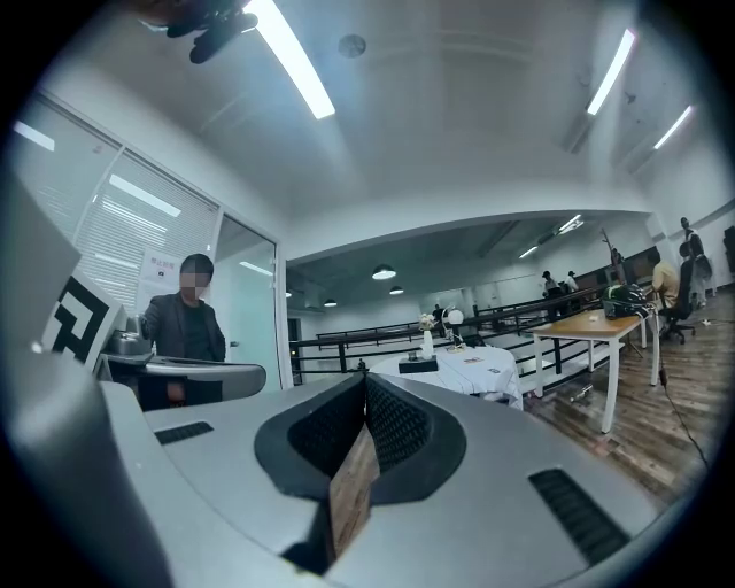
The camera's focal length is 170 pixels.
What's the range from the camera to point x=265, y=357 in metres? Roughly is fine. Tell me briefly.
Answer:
Depth: 1.8 meters.
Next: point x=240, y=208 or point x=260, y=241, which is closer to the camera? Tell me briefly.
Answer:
Point x=240, y=208, I think.
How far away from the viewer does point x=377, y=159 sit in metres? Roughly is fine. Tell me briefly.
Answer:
Estimated at 2.3 meters.
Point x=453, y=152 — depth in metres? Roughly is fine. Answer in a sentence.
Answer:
Its depth is about 2.0 meters.
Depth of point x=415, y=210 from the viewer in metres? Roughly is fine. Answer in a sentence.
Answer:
Point x=415, y=210 sits about 2.0 meters away.
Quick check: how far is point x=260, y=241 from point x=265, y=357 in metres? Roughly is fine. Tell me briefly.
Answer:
Close to 1.5 meters.
